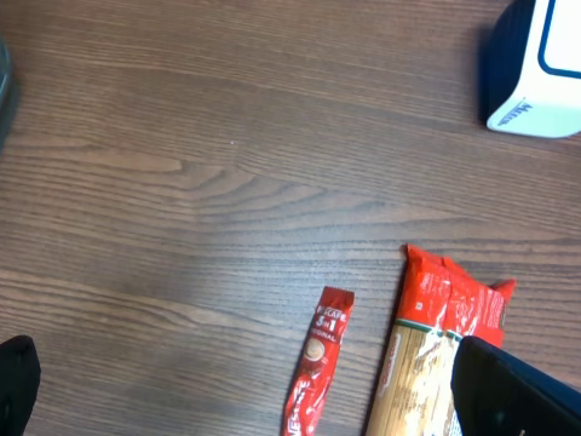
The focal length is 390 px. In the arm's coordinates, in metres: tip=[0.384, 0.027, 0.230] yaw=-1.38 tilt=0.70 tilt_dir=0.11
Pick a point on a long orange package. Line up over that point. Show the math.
Long orange package: pixel (452, 308)
Spot straight below the gripper: (219, 329)
Gap right in the image ≈ 0.184 m
Gap up in the image ≈ 0.018 m
Image right, in the arm's axes = (cos(yaw), sin(yaw)) = (cos(-1.38), sin(-1.38)) = (0.190, -0.982)
Image up, in the arm's axes = (-sin(yaw), cos(yaw)) = (0.982, 0.190)
Move = gap right × image right + gap up × image up = 0.184 × (0.190, -0.982) + 0.018 × (0.982, 0.190) = (0.053, -0.177) m
New position = tip + move = (0.384, 0.027) + (0.053, -0.177) = (0.437, -0.150) m
Length of the move = √(0.053² + (-0.177)²) = 0.185 m
Lined up before moving (within 0.02 m)? 0.185 ≥ 0.02, so no
